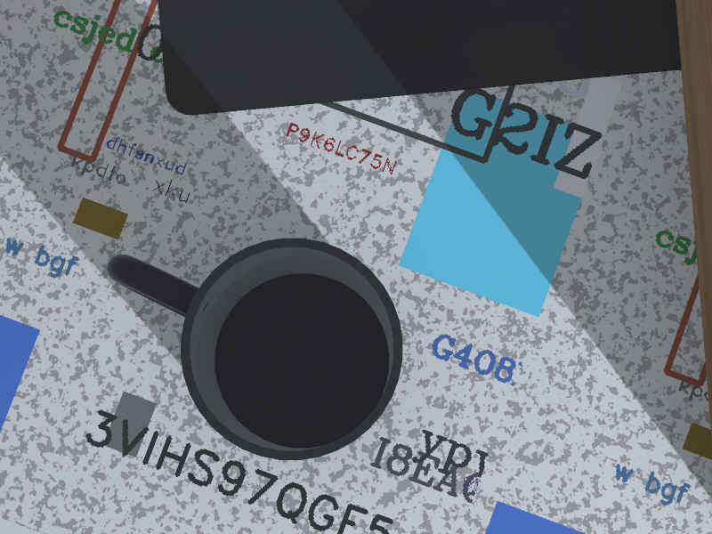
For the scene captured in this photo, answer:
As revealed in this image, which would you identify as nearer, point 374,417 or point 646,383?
point 374,417

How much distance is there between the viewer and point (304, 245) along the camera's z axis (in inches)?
20.88

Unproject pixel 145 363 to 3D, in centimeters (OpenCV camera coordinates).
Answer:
(-7.9, 3.6, 61.9)

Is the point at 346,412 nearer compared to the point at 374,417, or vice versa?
the point at 374,417

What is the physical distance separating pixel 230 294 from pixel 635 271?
156mm

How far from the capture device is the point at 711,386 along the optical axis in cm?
61.0

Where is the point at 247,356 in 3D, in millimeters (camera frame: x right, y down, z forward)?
(-40, 33, 615)

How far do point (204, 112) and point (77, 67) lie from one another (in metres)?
0.05

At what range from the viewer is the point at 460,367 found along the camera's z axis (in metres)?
0.62

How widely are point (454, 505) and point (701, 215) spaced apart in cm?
14.1

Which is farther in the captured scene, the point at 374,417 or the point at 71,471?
the point at 71,471

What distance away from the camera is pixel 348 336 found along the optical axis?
2.021 feet

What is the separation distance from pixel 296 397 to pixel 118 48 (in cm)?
15.0

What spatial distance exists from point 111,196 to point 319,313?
0.300 feet

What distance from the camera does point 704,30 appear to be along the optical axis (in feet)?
1.92

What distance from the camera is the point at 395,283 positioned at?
0.62m

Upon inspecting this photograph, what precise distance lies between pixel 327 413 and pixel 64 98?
157 millimetres

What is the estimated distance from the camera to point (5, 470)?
616mm

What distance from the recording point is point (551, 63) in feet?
2.06

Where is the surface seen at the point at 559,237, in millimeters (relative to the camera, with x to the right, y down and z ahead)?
(77, -11, 623)

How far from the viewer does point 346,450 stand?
0.62 meters
